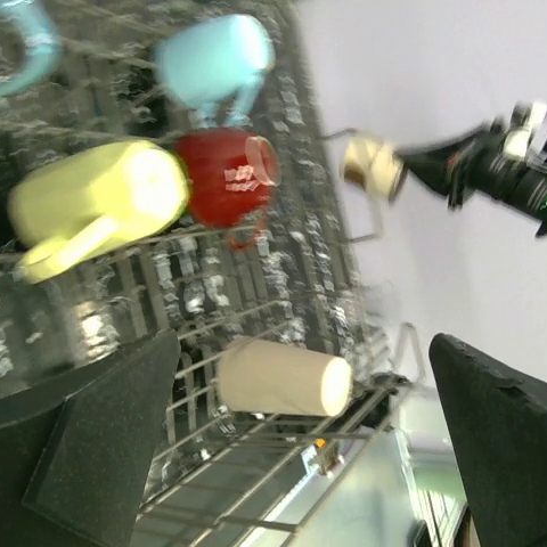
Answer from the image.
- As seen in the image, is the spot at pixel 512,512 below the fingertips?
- Yep.
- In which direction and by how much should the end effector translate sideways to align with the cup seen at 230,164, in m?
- 0.083 meters left.
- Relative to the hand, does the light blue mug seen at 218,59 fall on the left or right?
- Hmm, left.
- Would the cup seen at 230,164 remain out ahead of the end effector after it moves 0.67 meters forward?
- nope
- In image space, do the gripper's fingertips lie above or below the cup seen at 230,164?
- The gripper's fingertips appear below the cup seen at 230,164 in the picture.
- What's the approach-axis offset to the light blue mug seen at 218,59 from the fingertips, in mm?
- Looks like 403 millimeters.
